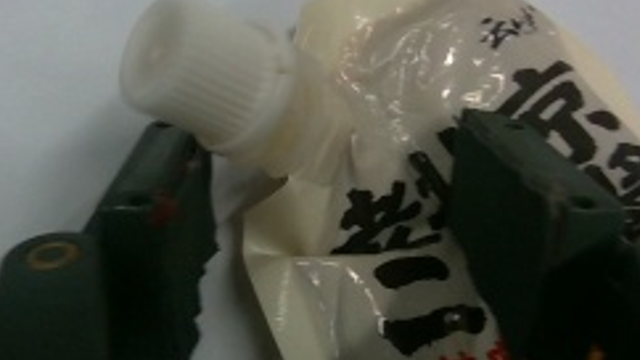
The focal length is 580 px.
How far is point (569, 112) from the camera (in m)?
0.09
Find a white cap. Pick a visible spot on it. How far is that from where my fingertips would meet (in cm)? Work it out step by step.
Where the fingertips would meet: pixel (329, 176), depth ≈ 11.4 cm
White cap: pixel (207, 67), depth ≈ 7.9 cm
Ahead = object depth - fingertip depth = 7.9 - 11.4 = -3.5 cm
Right of the fingertips ≈ -2.0 cm
Down from the fingertips ≈ -1.7 cm
Straight-line distance = √(ahead² + right² + down²) = √((-3.5)² + (-2.0)² + (-1.7)²) = 4.4 cm
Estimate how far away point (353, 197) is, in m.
0.09
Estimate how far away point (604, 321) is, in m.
0.07
